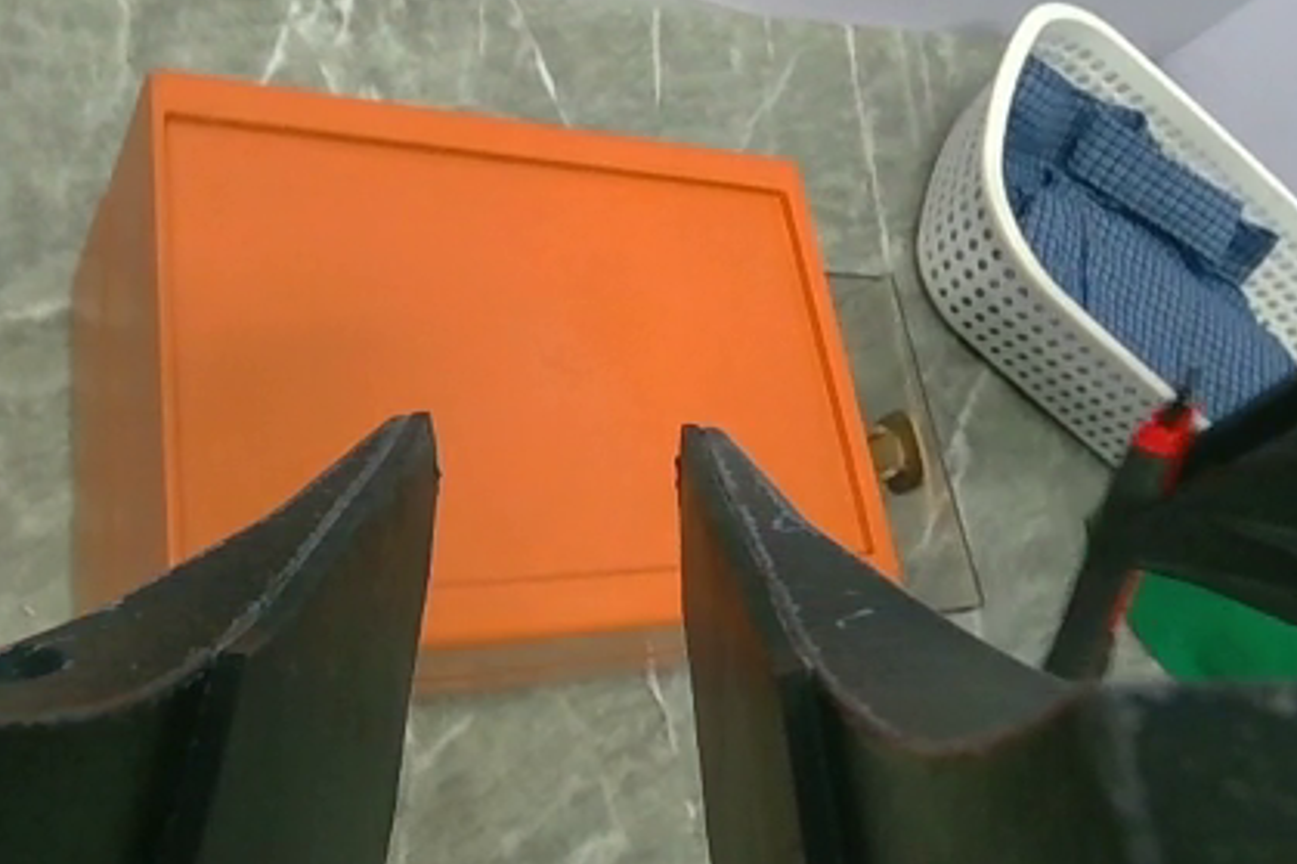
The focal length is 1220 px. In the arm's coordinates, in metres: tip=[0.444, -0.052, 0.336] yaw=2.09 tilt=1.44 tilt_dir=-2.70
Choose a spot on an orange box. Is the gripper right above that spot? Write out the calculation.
Orange box: at (307, 267)
Spot straight below the gripper: (118, 794)
Gap right in the image: about 0.002 m
Gap up in the image: about 0.118 m
Image right, in the arm's axes = (cos(yaw), sin(yaw)) = (cos(2.09), sin(2.09)) = (-0.496, 0.868)
Image up, in the arm's axes = (-sin(yaw), cos(yaw)) = (-0.868, -0.496)
Move = gap right * image right + gap up * image up = 0.002 * (-0.496, 0.868) + 0.118 * (-0.868, -0.496) = (-0.103, -0.057) m
New position = tip + move = (0.444, -0.052) + (-0.103, -0.057) = (0.341, -0.109) m
Length of the move = sqrt((-0.103)^2 + (-0.057)^2) = 0.118 m
Lined up (within 0.02 m)? 0.118 >= 0.02, so no
